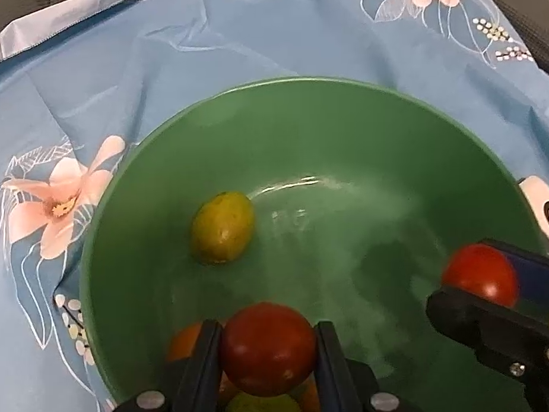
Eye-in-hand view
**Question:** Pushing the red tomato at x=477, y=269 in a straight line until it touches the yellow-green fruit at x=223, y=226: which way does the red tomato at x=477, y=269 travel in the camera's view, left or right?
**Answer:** left

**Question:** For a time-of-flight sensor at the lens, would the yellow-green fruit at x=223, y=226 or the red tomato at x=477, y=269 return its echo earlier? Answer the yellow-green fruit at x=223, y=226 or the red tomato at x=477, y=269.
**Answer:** the red tomato

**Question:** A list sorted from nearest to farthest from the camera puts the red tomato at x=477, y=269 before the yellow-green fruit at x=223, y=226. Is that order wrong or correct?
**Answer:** correct

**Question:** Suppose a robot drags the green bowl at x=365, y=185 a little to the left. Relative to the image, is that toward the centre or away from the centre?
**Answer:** toward the centre

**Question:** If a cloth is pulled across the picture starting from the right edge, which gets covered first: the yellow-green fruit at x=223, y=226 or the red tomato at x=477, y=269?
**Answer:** the red tomato

